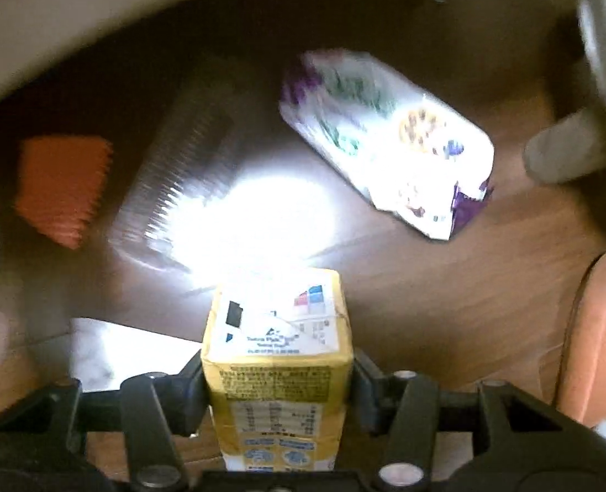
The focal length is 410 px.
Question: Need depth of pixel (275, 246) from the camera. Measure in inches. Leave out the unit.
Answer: 12.2

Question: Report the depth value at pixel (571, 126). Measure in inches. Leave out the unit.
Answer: 10.9

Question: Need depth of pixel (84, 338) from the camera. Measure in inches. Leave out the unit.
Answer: 12.3

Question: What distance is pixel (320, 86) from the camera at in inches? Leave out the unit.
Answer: 11.3

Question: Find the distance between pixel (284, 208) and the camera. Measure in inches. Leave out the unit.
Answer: 12.3

